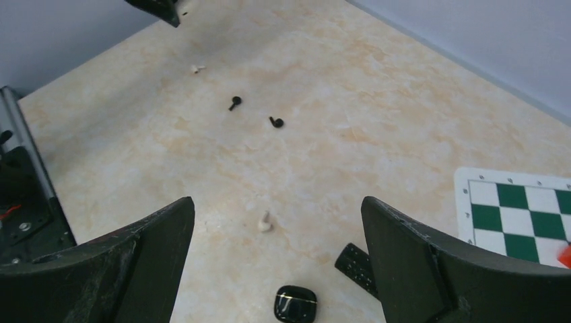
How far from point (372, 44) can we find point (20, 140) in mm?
724

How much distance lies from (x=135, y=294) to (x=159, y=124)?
51.2 centimetres

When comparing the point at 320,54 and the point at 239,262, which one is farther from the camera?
the point at 320,54

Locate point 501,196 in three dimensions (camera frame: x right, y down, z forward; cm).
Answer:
(30.8, 4.7, 41.1)

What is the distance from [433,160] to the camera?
0.45 meters

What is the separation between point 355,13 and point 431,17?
0.16 metres

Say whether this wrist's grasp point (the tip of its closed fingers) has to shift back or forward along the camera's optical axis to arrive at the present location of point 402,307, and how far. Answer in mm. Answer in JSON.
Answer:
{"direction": "back", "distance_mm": 50}

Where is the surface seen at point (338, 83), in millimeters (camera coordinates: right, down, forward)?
(99, -149, 546)

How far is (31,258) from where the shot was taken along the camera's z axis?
0.45 meters

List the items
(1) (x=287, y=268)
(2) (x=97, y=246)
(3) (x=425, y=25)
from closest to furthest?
(2) (x=97, y=246) < (1) (x=287, y=268) < (3) (x=425, y=25)

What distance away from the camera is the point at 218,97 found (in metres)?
0.56

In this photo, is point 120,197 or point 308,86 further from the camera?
point 308,86

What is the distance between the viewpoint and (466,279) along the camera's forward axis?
0.214 feet

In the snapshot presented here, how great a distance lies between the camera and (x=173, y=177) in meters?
0.49

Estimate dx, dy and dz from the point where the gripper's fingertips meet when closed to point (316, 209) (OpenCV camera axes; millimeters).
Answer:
(49, 48, 286)

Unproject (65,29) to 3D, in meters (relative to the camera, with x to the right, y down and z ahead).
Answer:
(-0.502, -0.305, 0.656)

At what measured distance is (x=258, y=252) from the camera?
1.362 ft

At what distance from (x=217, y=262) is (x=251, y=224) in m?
0.07

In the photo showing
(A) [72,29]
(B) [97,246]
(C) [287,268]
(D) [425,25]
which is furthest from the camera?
(A) [72,29]

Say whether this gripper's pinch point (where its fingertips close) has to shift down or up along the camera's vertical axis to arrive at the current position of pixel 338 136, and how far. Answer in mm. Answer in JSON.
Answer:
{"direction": "up", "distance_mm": 66}

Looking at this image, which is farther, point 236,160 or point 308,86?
point 308,86

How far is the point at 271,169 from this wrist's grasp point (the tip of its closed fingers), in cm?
32.8

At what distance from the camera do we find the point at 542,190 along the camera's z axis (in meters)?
0.41

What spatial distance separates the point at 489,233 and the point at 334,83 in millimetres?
345

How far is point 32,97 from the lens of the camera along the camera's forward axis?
0.63 m

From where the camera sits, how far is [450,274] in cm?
7.1

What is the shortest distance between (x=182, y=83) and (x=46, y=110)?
296mm
